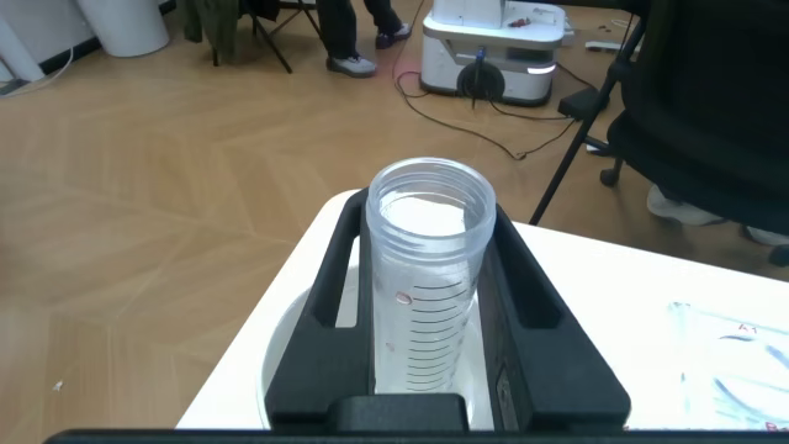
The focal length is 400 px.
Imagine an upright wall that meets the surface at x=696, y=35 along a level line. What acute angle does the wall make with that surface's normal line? 75 degrees
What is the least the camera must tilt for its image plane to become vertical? 46 degrees
